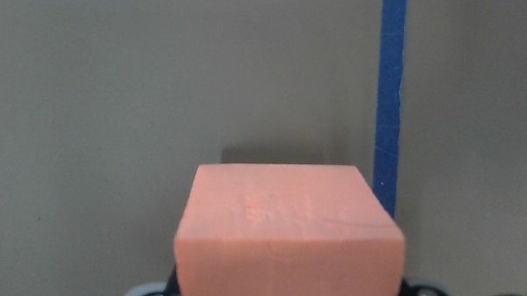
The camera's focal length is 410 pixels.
Is the orange block inside 12 cm of the manipulator's finger tips?
Options: No | Yes
Yes
